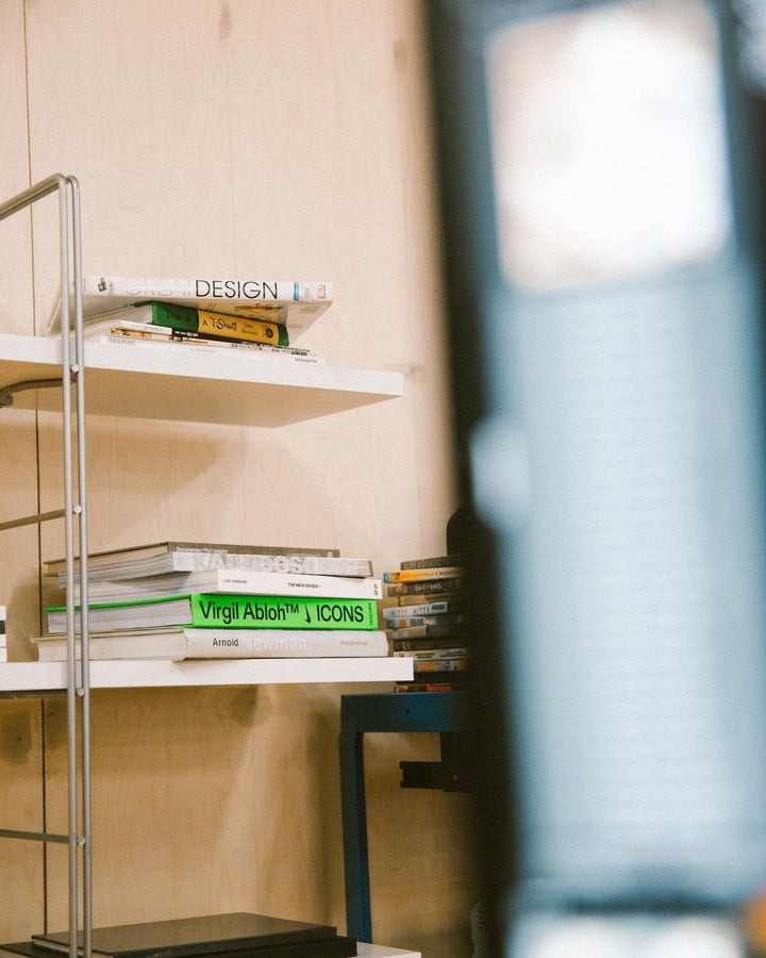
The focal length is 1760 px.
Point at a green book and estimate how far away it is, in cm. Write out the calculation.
Pixel: (228, 612)
Opposite edges: (49, 615), (375, 612)
Size in the image = √((375 - 49)² + (615 - 612)²) = 326 px
Real size ≈ 38.3 cm
Distance from the camera = focal length · real size / size in the image = 1760 · 38.3 / 326 = 206.8 cm
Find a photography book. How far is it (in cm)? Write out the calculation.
Pixel: (219, 643)
Opposite edges: (34, 643), (385, 643)
Size in the image = 385 - 34 = 351 px
Real size ≈ 41.0 cm
Distance from the camera = focal length · real size / size in the image = 1760 · 41.0 / 351 = 205.6 cm
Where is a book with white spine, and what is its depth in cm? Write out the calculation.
Pixel: (212, 297)
Opposite edges: (56, 310), (331, 301)
Size in the image = √((331 - 56)² + (310 - 301)²) = 275 px
Real size ≈ 32.7 cm
Distance from the camera = focal length · real size / size in the image = 1760 · 32.7 / 275 = 209.3 cm
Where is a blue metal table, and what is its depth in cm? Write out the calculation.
Pixel: (353, 779)
Opposite edges: (347, 932), (411, 692)
Size in the image = √((411 - 347)² + (932 - 692)²) = 248 px
Real size ≈ 33.9 cm
Distance from the camera = focal length · real size / size in the image = 1760 · 33.9 / 248 = 240.6 cm
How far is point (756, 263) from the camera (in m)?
1.215
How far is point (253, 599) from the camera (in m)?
2.065
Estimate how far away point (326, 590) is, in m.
2.126
